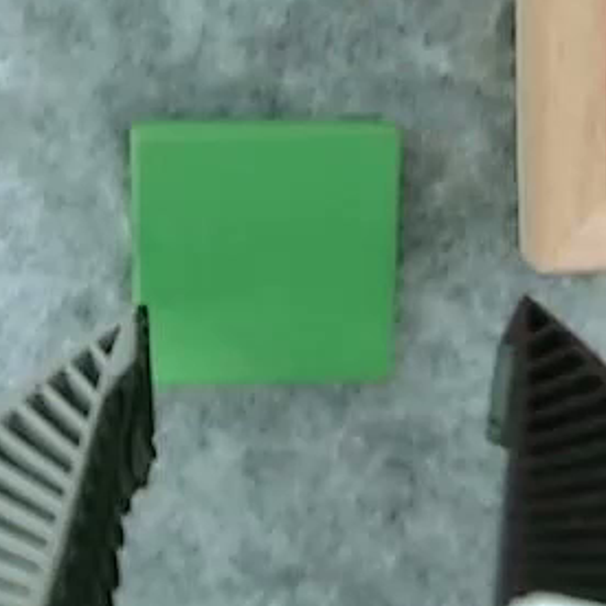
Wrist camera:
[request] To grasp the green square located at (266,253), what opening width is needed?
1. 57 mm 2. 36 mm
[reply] 2
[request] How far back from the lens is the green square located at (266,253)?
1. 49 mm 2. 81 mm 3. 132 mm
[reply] 3
